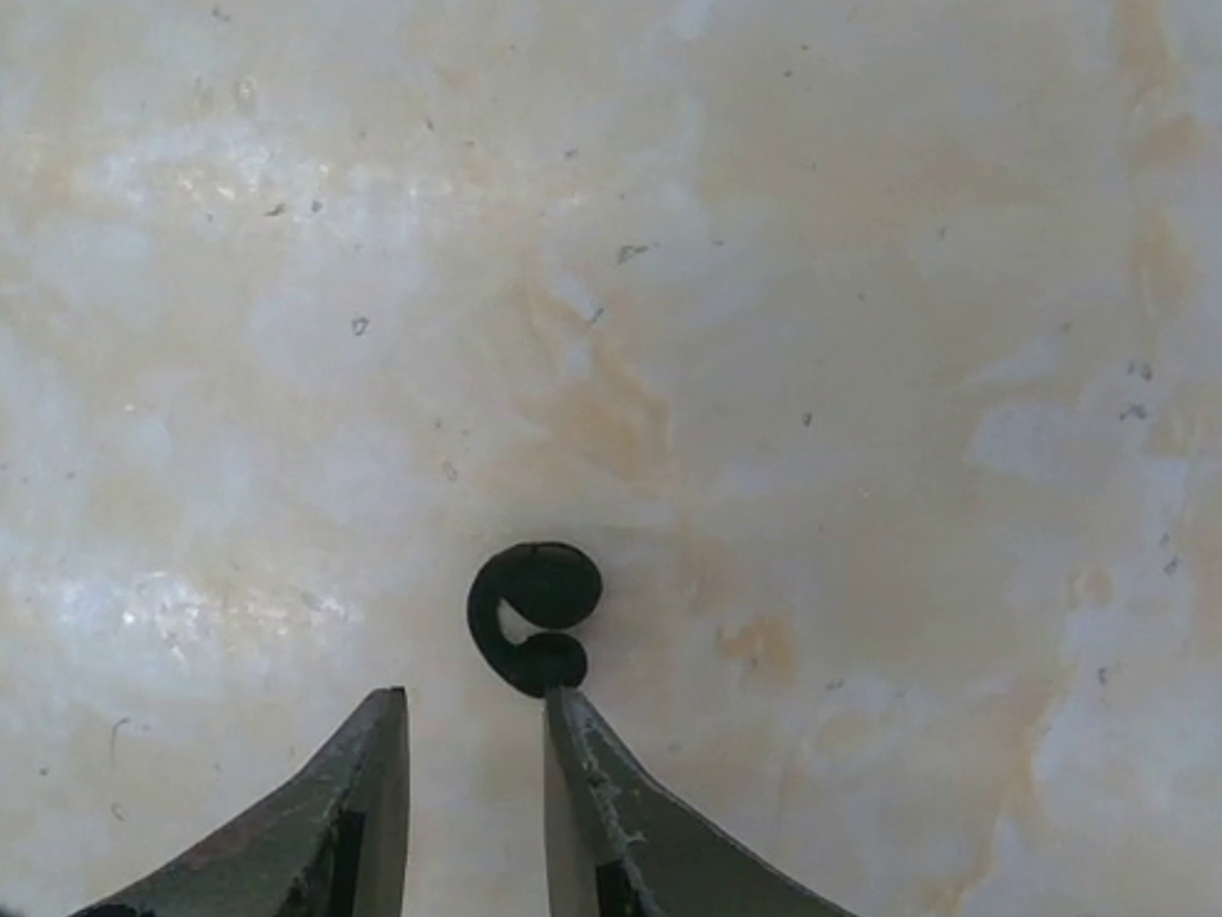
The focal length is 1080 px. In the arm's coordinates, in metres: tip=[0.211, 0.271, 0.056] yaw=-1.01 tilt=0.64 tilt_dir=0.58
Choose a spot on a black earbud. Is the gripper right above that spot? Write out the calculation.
Black earbud: at (537, 577)
Going straight down, the gripper lands at: (483, 629)
Error right in the image ≈ 0.009 m
Error up in the image ≈ 0.009 m
Image right, in the arm's axes = (cos(yaw), sin(yaw)) = (cos(-1.01), sin(-1.01)) = (0.532, -0.847)
Image up, in the arm's axes = (-sin(yaw), cos(yaw)) = (0.847, 0.532)
Move = error right × image right + error up × image up = 0.009 × (0.532, -0.847) + 0.009 × (0.847, 0.532) = (0.012, -0.003) m
New position = tip + move = (0.211, 0.271) + (0.012, -0.003) = (0.223, 0.268) m
Length of the move = √(0.012² + (-0.003)²) = 0.012 m
Lined up (within 0.02 m)? 0.012 < 0.02, so yes
